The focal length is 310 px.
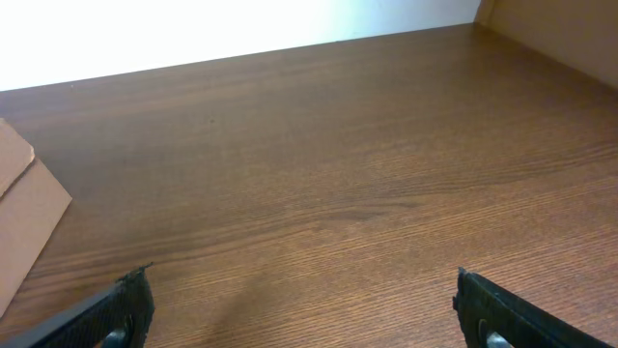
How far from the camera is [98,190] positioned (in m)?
0.330

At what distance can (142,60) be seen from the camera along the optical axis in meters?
0.542

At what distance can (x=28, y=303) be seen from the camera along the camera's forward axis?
24.1cm

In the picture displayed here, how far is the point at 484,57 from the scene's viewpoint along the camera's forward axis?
537 mm

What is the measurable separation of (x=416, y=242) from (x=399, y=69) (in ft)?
1.117

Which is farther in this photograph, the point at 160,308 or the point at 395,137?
the point at 395,137

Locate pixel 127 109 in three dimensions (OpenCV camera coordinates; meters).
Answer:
(-0.259, -0.092, 0.453)

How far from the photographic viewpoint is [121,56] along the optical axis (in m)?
0.528

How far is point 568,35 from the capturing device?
0.500 metres

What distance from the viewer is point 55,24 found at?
1.556 ft

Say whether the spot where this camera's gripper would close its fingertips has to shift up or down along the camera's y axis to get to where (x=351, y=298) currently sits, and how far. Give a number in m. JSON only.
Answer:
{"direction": "down", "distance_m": 0.059}

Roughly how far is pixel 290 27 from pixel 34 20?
15.51 inches

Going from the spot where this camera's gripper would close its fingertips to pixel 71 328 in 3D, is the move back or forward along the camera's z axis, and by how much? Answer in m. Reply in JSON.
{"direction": "back", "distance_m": 0.032}

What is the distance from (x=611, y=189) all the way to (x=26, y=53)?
2.593 ft

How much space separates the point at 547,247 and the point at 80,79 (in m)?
0.687

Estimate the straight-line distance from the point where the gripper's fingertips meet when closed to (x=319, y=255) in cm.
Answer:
17.2

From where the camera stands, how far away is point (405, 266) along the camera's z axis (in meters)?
0.253

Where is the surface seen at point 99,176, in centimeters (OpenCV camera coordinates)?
(-23.0, 0.4, 34.7)

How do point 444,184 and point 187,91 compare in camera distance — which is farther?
point 187,91

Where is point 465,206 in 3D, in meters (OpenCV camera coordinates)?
(0.152, 0.032, 0.296)

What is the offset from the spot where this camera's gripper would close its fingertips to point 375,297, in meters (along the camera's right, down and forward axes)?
(0.052, 0.059, 0.140)

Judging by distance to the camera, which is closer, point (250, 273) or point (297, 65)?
point (250, 273)

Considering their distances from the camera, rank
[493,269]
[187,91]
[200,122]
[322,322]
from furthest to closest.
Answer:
[187,91] > [200,122] > [493,269] > [322,322]

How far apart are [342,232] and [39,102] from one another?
1.681 feet

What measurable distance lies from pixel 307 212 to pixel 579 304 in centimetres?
21.8

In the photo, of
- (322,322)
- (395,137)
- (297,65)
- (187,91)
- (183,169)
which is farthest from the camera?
(297,65)

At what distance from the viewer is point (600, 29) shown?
460 millimetres
